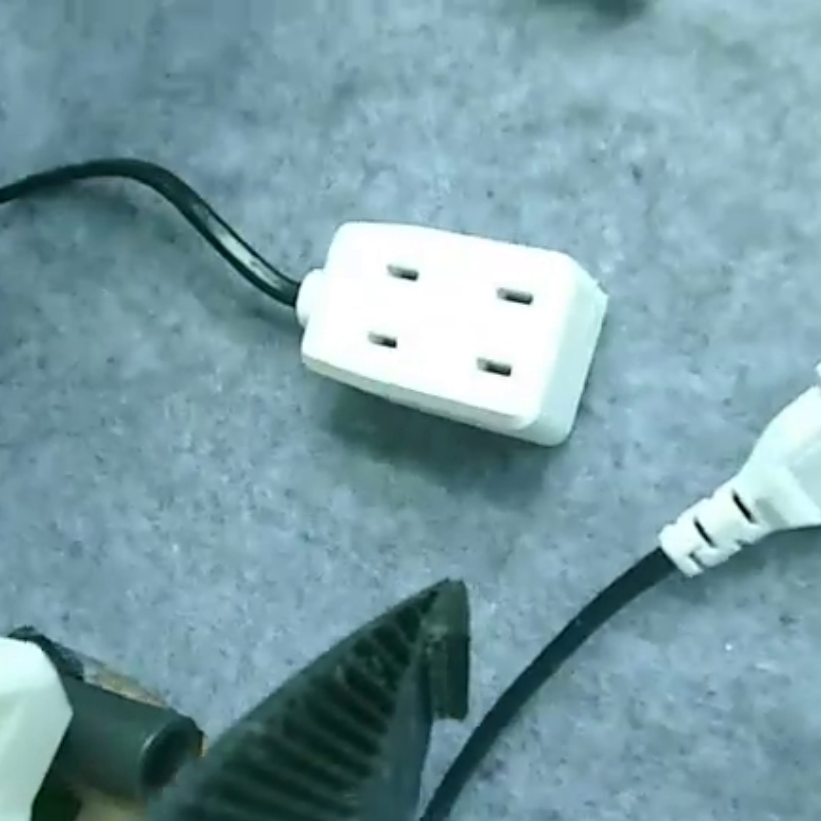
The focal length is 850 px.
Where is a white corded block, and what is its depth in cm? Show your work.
Position in the image: (466, 330)
Edges: (423, 409), (470, 236)
Span in pixels = √((470 − 423)² + (409 − 236)²) = 179 px
Actual span ≈ 3.1 cm
Depth = focal length × actual span ÷ span in pixels = 850 × 3.1 ÷ 179 = 14.7 cm
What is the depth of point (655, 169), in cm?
15.4
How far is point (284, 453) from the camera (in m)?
0.176
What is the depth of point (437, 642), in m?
0.110
